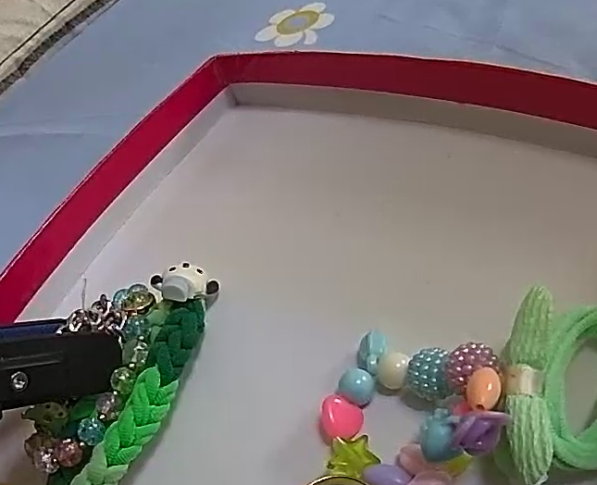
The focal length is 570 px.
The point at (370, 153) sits 21.4 cm from the camera.
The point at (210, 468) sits 14.7 cm from the camera.
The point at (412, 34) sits 26.8 cm from the camera.
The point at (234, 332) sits 17.7 cm from the camera.
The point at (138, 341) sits 16.8 cm from the camera.
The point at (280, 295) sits 18.1 cm from the camera.
